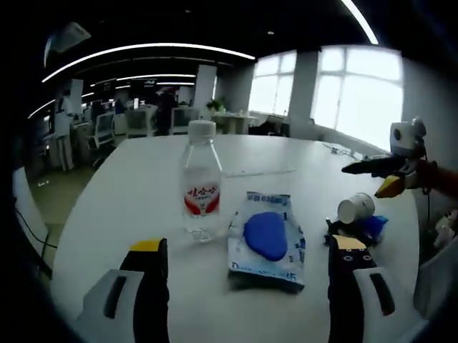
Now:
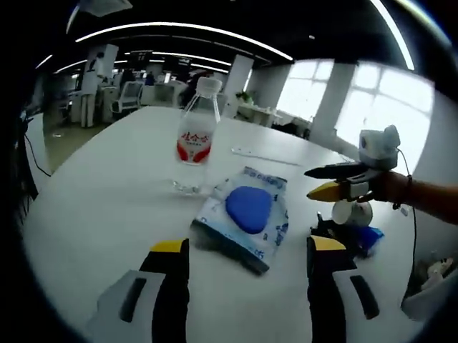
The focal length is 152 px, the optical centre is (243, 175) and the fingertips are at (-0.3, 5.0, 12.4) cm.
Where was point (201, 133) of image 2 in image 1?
[208, 186]
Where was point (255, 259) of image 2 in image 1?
[291, 284]
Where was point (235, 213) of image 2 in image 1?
[257, 245]
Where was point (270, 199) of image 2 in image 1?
[281, 219]
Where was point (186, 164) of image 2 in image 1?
[199, 216]
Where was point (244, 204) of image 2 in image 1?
[261, 234]
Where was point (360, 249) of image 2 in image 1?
[370, 240]
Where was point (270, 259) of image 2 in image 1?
[301, 277]
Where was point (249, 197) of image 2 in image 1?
[263, 224]
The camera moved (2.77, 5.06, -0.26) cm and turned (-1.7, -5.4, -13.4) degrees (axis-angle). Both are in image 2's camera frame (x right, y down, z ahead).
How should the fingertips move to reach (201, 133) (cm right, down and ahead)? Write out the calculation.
Match in image 1: (208, 186)
Lens distortion: small
Without the rotation = (208, 186) rotated by (1.7, 5.4, 13.4) degrees = (222, 175)
Shift in y = 175 - 133 = 42 px
Pixels from centre = 175 - 175 = 0 px
Depth = (focal length × move down - pixels from centre × move ahead) / shift = (152 × 5.06 - 0 × (-0.26)) / 42 = (769.12 - 0) / 42 = 769.12 / 42 = 18.3 cm
Right of the camera ≈ -5.3 cm
Down from the camera ≈ -5.2 cm
From the fingertips = (right, down, depth) - fingertips = (-5.3, -5.2, 18.3) - (-0.3, 5.0, 12.4) = (-5.0, -10.2, 5.9) cm
Is that point where the fingertips would close? no
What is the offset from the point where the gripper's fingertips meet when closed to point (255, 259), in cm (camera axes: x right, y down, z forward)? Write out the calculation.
Match in image 1: (291, 284)
Lens distortion: too large to triangulate
Depth by eye ≈ 15.1 cm
Right of the camera ≈ 1.3 cm
Down from the camera ≈ 9.5 cm
From the fingertips = (right, down, depth) - fingertips = (1.3, 9.5, 15.1) - (-0.3, 5.0, 12.4) = (1.6, 4.5, 2.7) cm
Is that point where the fingertips would close? no
